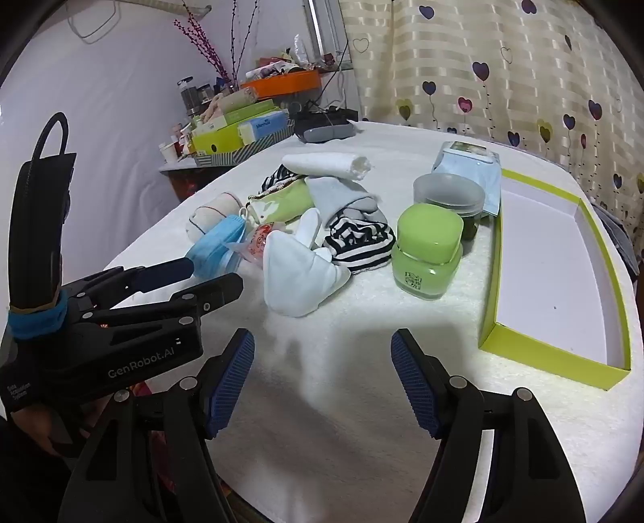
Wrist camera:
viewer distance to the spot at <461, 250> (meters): 0.169
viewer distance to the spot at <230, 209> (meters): 0.295
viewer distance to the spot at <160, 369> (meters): 0.087
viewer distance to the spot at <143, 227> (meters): 0.974
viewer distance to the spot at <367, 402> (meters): 0.138
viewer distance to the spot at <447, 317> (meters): 0.170
